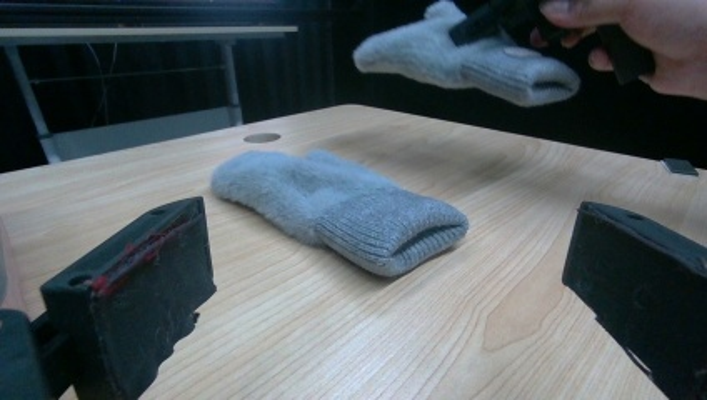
distance camera the spot at (44,205)
Answer: 0.312 m
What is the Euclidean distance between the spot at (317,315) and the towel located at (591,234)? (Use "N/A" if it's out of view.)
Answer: N/A
Does the camera see the spot at (267,187) from a shorter distance than the wooden table located at (502,275)? (Use "N/A" if it's out of view.)
Answer: no
What's the depth of the spot at (681,162) in this frame?
Answer: 0.378 m
What's the z-distance of the grey mitten located at (345,207) from the camera? (Use "N/A" if it's out of view.)
Answer: 0.230 m
